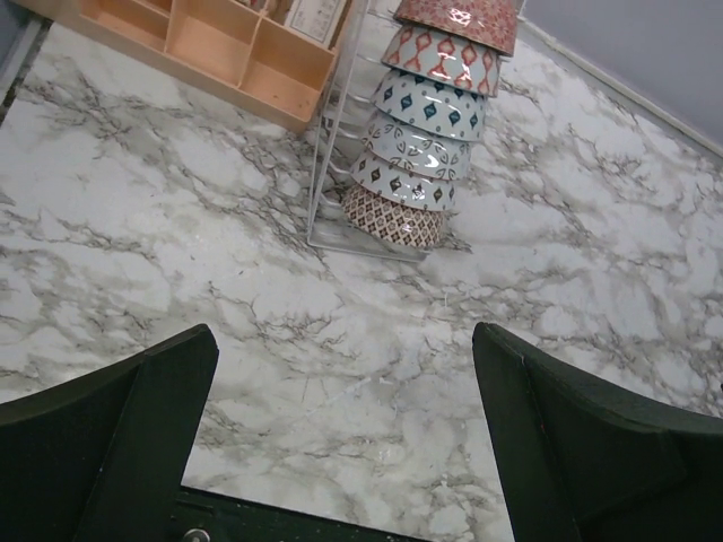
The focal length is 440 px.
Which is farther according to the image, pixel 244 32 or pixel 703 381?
pixel 703 381

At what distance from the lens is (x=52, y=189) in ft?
1.497

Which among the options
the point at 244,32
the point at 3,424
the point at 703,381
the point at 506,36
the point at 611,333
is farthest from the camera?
the point at 703,381

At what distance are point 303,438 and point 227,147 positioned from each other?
0.353 m

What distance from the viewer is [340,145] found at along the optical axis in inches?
21.77

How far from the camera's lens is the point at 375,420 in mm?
553

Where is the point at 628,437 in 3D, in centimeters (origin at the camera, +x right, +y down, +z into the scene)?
(3.7, 2.3, 6.2)

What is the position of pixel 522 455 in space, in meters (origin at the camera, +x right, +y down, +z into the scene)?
(0.037, 0.042, 0.104)

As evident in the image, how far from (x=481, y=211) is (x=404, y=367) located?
0.238m

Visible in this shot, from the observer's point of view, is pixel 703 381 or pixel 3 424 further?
pixel 703 381

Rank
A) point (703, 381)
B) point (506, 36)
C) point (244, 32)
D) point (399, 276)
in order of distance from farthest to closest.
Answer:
point (703, 381) → point (399, 276) → point (244, 32) → point (506, 36)

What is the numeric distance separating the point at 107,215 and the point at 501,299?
496 mm

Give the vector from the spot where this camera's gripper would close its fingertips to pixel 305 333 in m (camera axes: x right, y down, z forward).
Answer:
(-0.065, 0.049, 0.382)

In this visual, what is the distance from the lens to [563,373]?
0.314 ft

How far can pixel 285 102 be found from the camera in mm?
530

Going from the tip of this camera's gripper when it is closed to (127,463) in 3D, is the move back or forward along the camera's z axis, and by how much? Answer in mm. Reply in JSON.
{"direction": "back", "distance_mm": 55}

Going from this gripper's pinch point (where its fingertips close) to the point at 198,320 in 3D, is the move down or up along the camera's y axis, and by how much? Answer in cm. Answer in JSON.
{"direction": "down", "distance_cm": 3.0}

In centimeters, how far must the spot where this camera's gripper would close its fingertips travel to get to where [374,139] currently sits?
29.9

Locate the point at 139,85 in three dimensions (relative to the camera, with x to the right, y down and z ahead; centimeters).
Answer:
(-25.1, -21.2, 48.6)

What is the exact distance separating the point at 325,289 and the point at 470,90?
0.276m

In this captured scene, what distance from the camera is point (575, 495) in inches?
3.10

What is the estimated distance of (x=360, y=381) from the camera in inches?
21.63

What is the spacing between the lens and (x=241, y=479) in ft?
1.645

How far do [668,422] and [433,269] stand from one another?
0.524 metres

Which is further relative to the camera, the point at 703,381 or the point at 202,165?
the point at 703,381

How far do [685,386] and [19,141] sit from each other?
38.23 inches

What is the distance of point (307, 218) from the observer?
523 millimetres
